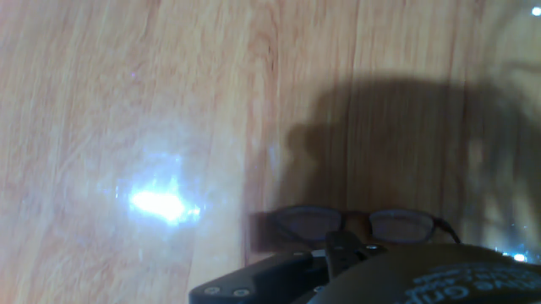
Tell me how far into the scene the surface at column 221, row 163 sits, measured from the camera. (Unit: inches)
11.0 in
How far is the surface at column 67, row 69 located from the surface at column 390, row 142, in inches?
9.5 in
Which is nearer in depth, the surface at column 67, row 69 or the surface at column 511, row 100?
The surface at column 67, row 69
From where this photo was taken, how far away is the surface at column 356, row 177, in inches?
11.5 in
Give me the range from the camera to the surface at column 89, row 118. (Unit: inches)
10.5 in
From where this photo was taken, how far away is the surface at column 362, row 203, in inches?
11.5 in
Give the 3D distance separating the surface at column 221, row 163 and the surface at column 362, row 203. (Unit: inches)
4.4 in
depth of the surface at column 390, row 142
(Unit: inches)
11.6 in
